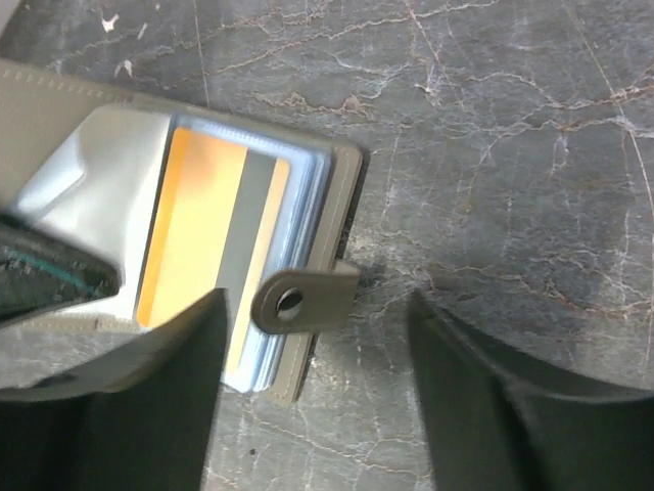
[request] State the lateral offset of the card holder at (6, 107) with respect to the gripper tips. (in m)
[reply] left: 0.105 meters
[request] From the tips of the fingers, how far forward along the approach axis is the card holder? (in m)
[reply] 0.048 meters
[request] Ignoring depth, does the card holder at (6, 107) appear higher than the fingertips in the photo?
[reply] yes
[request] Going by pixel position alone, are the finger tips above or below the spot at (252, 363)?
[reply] above
